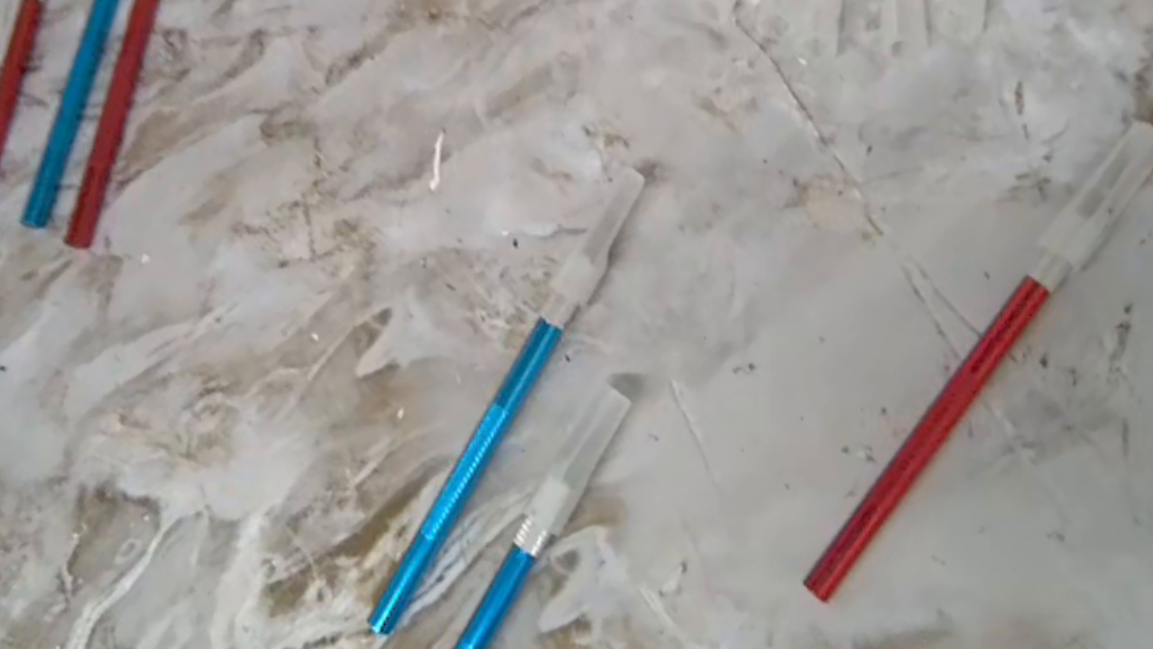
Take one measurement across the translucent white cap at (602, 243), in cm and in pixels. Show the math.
Real size ≈ 4.8 cm
Endpoints: (547, 319), (645, 185)
Size in pixels = √((645 − 547)² + (319 − 185)²) = 166 px
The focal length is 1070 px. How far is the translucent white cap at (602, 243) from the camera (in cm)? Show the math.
Distance from the camera = focal length × real size / size in pixels = 1070 × 4.8 / 166 = 30.9 cm
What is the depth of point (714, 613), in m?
0.280
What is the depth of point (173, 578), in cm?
32.8
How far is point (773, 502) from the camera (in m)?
0.284
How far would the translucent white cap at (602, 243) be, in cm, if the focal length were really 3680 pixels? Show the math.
Distance from the camera = focal length × real size / size in pixels = 3680 × 4.8 / 166 = 106.4 cm
